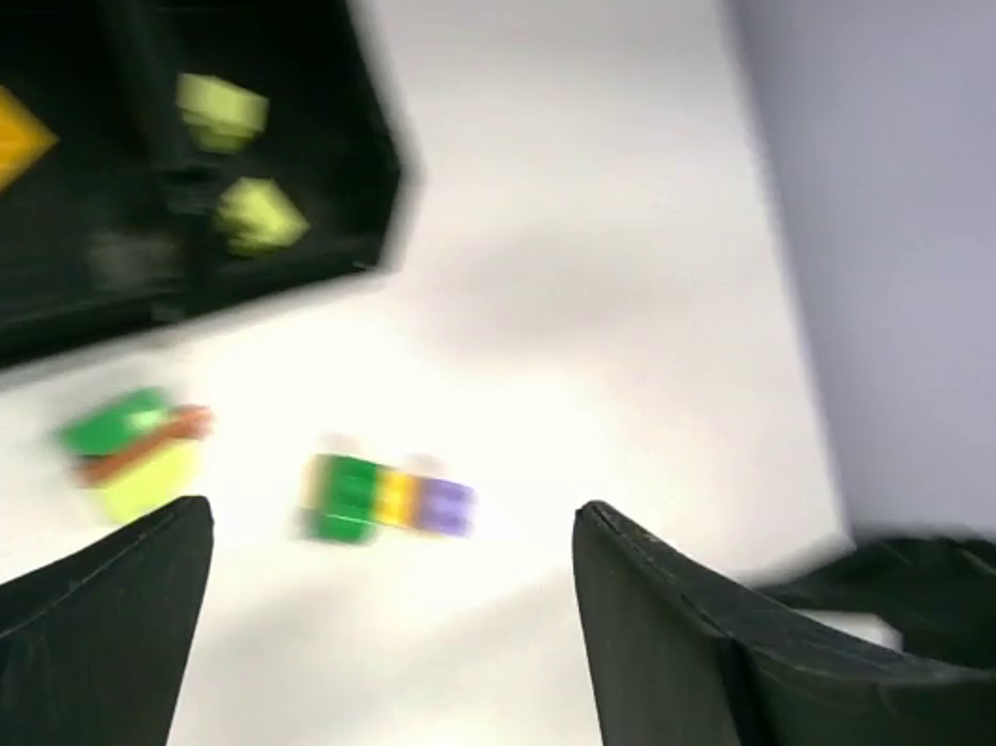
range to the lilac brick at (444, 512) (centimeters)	43.9
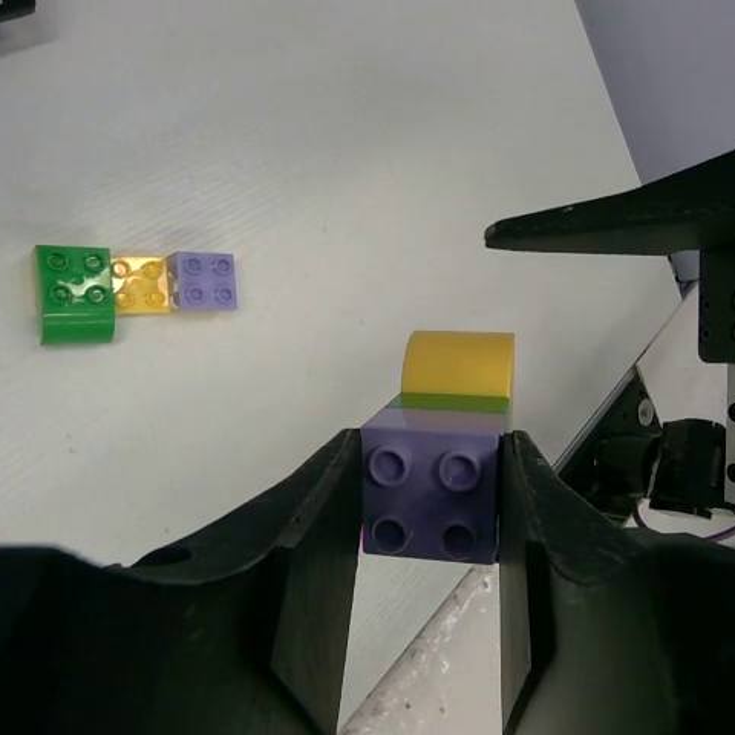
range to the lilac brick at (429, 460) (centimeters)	13.3
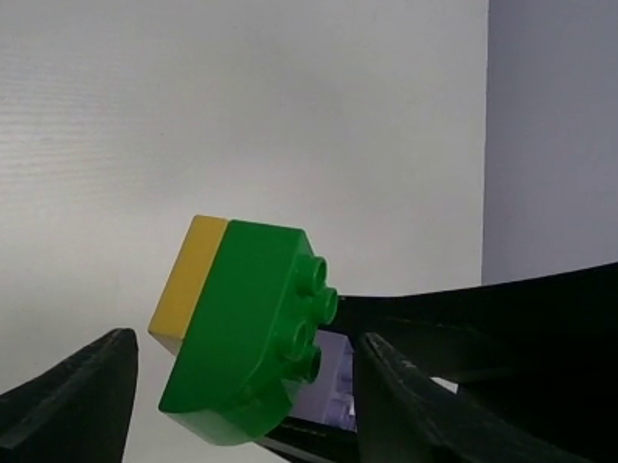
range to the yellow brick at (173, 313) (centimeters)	13.5
